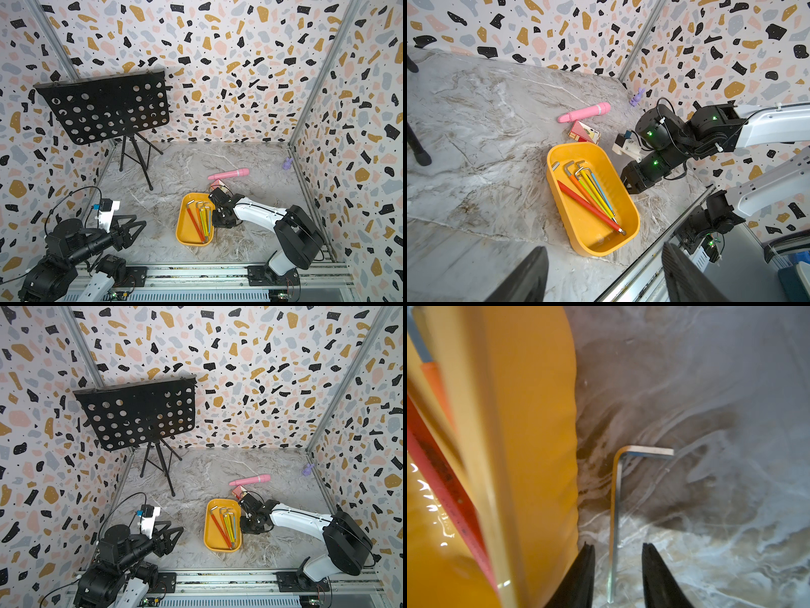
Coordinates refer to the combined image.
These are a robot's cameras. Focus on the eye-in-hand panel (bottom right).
Input: Please compute the straight-line distance between the desktop at (747, 488) and the hex key at (614, 515).
A: 2 in
B: 1 in
C: 3 in
Output: C
Input: Camera-to-hex key at (614, 515) range?
A: 4 in
B: 7 in
Output: A
Input: Which has the larger distance to the camera, the point at (701, 409) or the point at (657, 534)?
A: the point at (657, 534)
B: the point at (701, 409)
Output: A
Input: Roughly how far is the point at (717, 383) from the point at (795, 454) in the actual scene? Give it in inches. A rough figure will do.
Output: 2 in
Input: Distance between the point at (774, 544) and the point at (701, 409) please
A: 3 in
B: 2 in
Output: A
